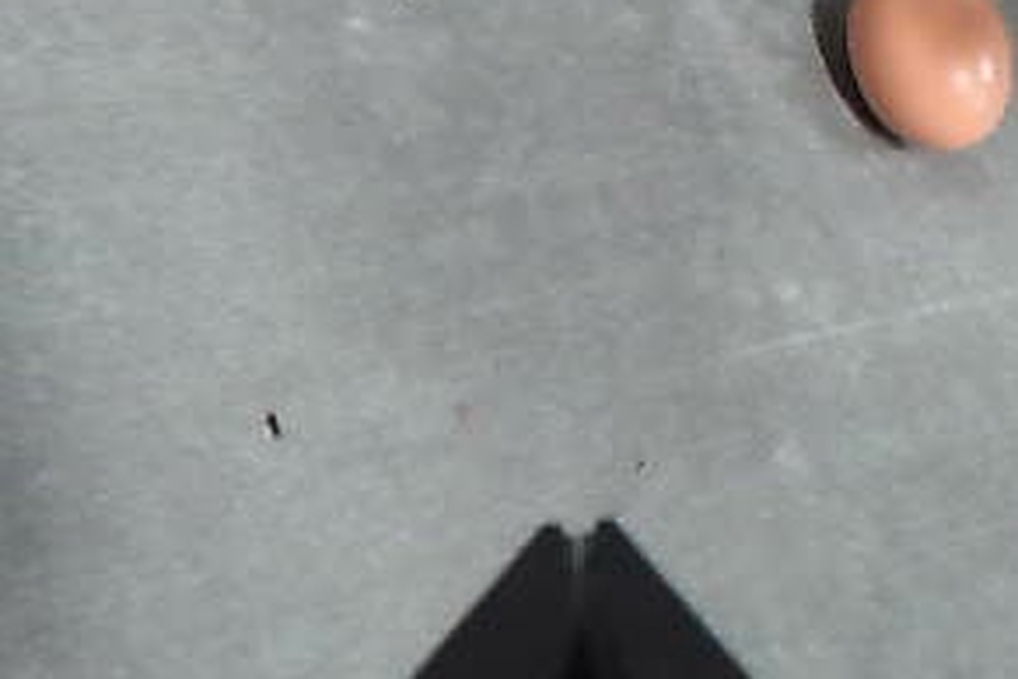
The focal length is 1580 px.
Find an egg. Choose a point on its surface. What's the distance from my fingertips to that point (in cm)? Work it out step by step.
Where the fingertips would meet: at (595, 566), depth ≈ 12.3 cm
Egg: at (925, 33), depth ≈ 44.6 cm
Forward = object depth − fingertip depth = 44.6 − 12.3 = 32.3 cm
Right of the fingertips ≈ 9.5 cm
Down from the fingertips ≈ -7.2 cm
Total distance = √(forward² + right² + down²) = √(32.3² + 9.5² + (-7.2)²) = 34.4 cm
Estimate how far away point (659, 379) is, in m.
0.382
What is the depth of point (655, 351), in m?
0.385
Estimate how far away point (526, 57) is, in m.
0.408
